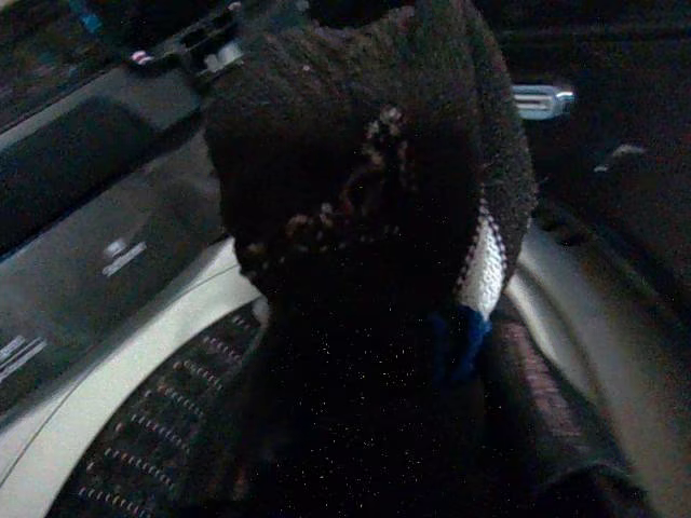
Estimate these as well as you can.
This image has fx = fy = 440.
the spot at (202,54) depth estimate (cm): 27.7
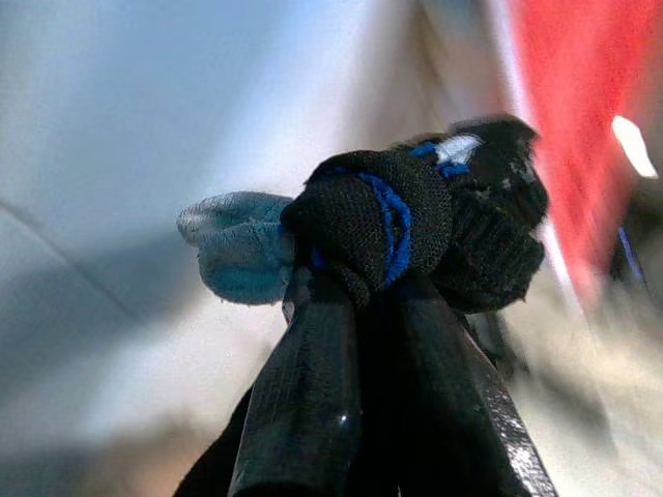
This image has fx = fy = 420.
the spot at (466,293) depth estimate (cm): 10.2
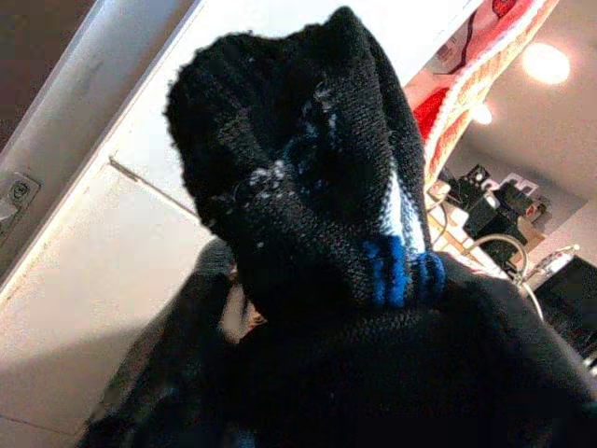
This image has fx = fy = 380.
the black sock at (317,216) depth estimate (cm): 6.3
